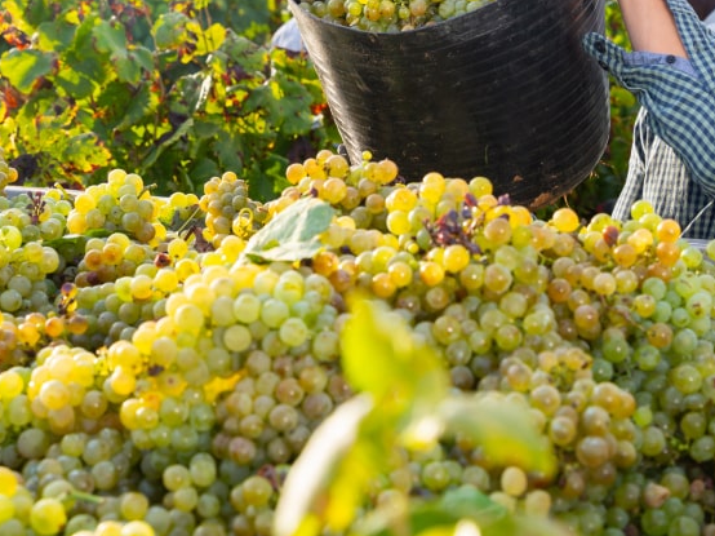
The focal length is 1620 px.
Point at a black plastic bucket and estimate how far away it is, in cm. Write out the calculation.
Position in the image: (469, 79)
Endpoints: (288, 4), (608, 128)
Size in pixels = √((608 - 288)² + (128 - 4)²) = 343 px
Real size ≈ 40.3 cm
Distance from the camera = focal length · real size / size in pixels = 1620 · 40.3 / 343 = 190.3 cm
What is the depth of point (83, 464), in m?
1.329
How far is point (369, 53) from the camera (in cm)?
185.5
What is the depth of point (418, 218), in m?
1.415
